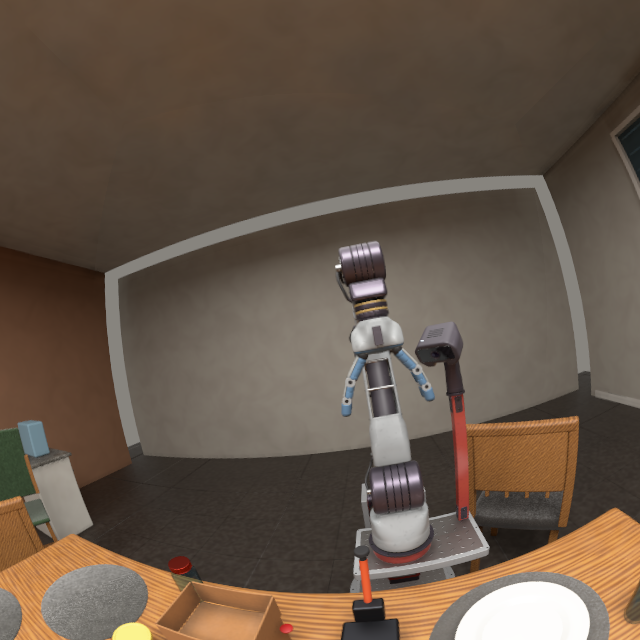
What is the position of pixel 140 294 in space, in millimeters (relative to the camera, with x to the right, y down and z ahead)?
(-2837, -403, 3956)

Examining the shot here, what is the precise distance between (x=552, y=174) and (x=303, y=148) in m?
3.20

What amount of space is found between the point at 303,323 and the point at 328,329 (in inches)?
12.45

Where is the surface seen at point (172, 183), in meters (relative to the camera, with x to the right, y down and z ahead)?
(-1.336, -1.237, 2.184)

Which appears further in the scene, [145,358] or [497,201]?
[145,358]

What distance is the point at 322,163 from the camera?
2425 millimetres

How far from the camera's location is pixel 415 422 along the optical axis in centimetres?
325.1

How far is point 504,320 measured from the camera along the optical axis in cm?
314.6

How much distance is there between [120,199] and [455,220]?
3837 mm

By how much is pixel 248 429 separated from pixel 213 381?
0.80m

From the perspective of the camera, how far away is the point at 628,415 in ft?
5.29

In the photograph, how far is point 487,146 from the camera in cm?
223.6

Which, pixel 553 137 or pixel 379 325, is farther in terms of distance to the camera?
pixel 553 137

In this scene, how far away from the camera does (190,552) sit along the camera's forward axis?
4.830 ft

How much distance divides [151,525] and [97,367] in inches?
99.06

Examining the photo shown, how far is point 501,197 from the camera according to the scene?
321.7 cm

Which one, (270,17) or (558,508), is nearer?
(558,508)

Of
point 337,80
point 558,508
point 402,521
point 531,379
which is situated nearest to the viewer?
point 402,521

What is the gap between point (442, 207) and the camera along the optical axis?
3.34 m

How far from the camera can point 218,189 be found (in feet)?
8.21

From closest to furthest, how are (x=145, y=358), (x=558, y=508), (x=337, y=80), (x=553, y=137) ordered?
(x=558, y=508), (x=337, y=80), (x=553, y=137), (x=145, y=358)

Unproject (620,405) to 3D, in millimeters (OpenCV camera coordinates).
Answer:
(3371, 959, 1872)

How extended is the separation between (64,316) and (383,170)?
14.186 feet
